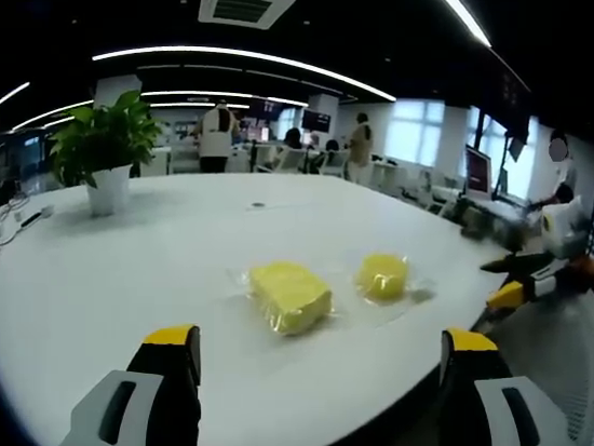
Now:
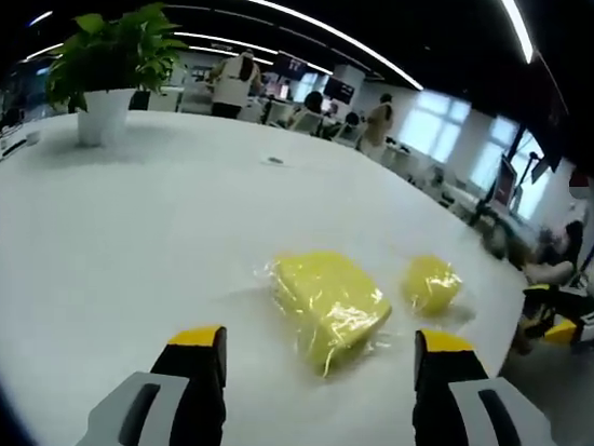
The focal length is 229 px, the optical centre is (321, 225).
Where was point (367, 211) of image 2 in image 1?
[337, 229]
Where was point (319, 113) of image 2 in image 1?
[300, 148]
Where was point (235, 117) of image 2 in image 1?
[223, 168]
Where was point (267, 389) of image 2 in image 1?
[246, 349]
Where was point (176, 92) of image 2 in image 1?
[164, 152]
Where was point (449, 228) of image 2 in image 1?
[420, 225]
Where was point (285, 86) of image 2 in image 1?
[265, 128]
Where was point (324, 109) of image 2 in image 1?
[306, 143]
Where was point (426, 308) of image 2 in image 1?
[377, 293]
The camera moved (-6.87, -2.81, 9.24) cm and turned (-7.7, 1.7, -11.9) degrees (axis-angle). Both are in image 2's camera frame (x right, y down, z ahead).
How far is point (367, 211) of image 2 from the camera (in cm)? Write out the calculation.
Match in image 1: (337, 229)
Lens distortion: small
With the camera's turn undone = (337, 229) rotated by (7.7, -1.7, 11.9) degrees = (332, 201)
Disparity in x = 332 - 367 = -35 px
Pixels from centre = 332 - 321 = 11 px
Depth = (focal length * move right - pixels from centre * move ahead) / disparity = (229 * (-6.87) - 11 * 9.24) / (-35) = (-1573.23 - 101.64) / (-35) = -1674.87 / (-35) = 47.9 cm
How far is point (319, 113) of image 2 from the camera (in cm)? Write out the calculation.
Match in image 1: (300, 148)
Lens distortion: too large to triangulate
Depth by eye: about 239.0 cm
